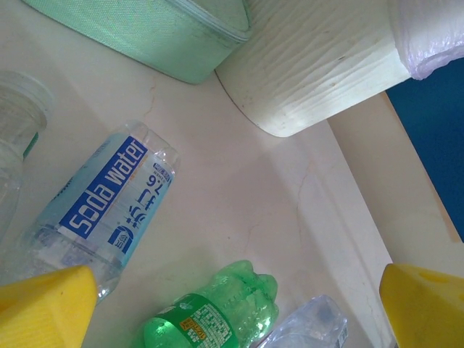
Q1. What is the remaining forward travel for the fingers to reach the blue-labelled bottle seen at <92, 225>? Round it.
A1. 0.06 metres

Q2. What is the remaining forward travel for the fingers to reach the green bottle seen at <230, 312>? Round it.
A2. 0.07 metres

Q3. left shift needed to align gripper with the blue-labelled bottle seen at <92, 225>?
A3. Yep

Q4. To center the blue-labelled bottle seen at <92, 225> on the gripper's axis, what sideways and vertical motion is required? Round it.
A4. Left: 0.08 metres; down: 0.02 metres

